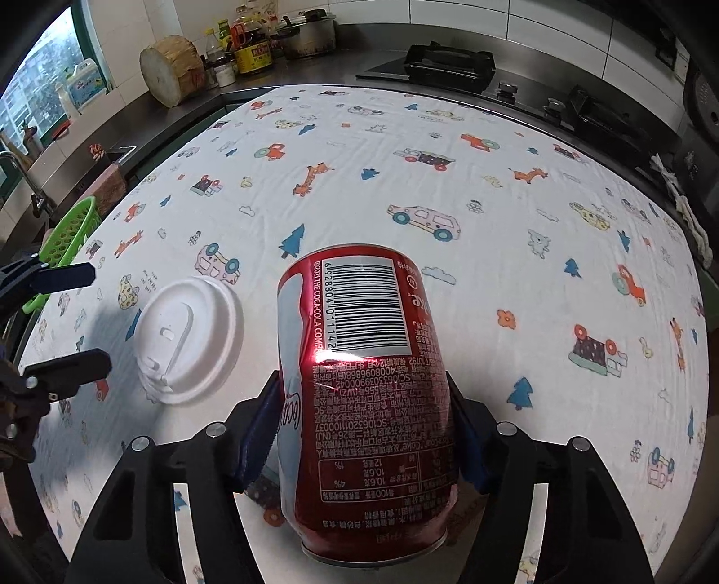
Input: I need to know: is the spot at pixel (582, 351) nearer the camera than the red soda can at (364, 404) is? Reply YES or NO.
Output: NO
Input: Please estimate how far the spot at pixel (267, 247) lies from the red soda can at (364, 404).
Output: about 6.1 inches
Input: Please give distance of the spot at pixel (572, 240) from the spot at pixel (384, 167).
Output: about 6.9 inches
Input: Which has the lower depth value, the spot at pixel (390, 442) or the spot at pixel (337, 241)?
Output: the spot at pixel (390, 442)
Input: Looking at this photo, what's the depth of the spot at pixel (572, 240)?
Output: about 6.8 inches
